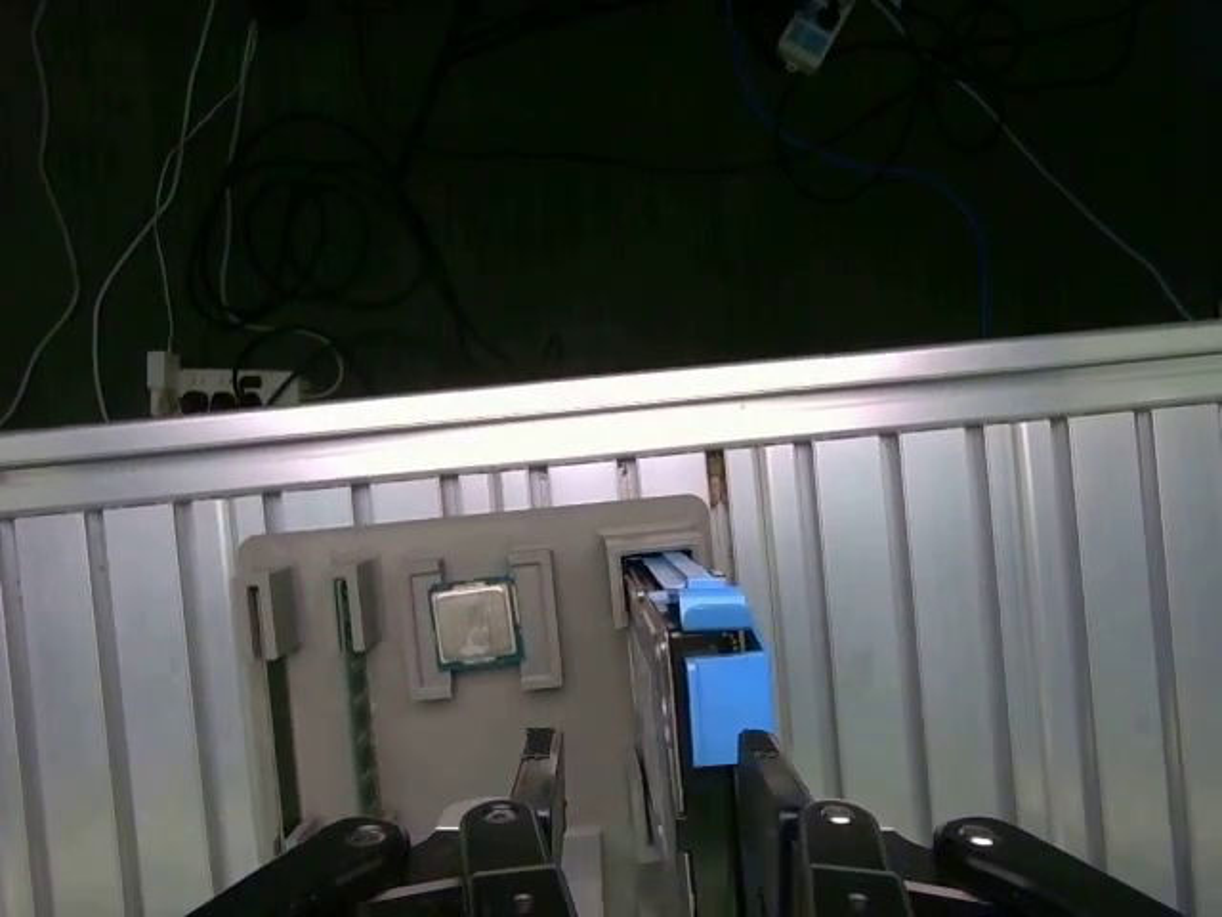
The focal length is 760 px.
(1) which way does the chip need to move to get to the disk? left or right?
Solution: right
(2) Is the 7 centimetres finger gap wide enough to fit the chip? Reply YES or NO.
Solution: YES.
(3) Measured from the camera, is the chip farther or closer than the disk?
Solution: farther
